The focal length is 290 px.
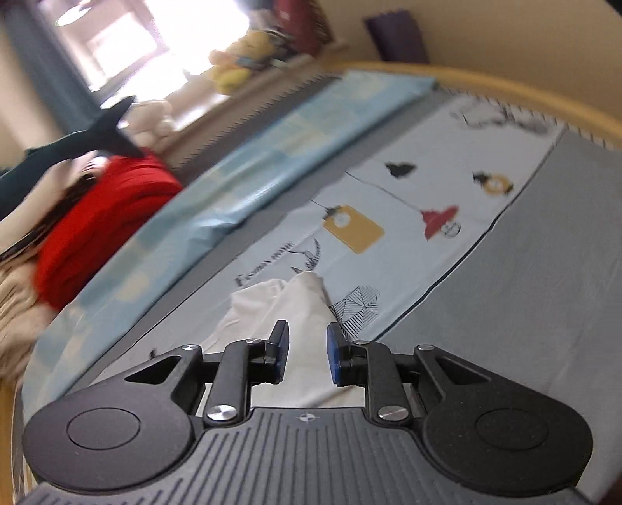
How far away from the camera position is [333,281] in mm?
440

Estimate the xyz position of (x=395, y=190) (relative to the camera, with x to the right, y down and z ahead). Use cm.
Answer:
(15.8, -12.9, 50.6)

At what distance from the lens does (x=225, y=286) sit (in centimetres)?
54.1

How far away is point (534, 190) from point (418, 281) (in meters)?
0.27

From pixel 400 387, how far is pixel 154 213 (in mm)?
816

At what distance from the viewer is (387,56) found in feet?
3.35

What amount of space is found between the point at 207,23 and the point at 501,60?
1.83 m

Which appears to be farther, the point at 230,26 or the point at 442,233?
the point at 230,26

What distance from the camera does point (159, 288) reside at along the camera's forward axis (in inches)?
24.46

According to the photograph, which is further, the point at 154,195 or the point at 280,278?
the point at 154,195

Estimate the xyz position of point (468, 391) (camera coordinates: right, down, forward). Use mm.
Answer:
(40, 33, 60)

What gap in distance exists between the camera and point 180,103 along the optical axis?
1.39m

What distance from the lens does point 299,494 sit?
1.43 inches

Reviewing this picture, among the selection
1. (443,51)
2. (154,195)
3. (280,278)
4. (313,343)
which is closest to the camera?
(313,343)

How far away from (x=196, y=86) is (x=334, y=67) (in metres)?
0.88

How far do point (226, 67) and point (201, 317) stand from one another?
1211 mm

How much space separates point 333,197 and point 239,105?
88.8 cm

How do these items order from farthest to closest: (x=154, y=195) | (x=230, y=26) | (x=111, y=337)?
(x=230, y=26), (x=154, y=195), (x=111, y=337)

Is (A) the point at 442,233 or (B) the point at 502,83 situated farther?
(B) the point at 502,83

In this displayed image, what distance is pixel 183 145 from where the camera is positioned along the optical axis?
3.720ft

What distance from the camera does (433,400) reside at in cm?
6.5

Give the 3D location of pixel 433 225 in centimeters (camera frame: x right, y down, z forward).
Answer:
(19.3, -5.4, 42.1)

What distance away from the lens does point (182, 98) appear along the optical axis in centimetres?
142.2
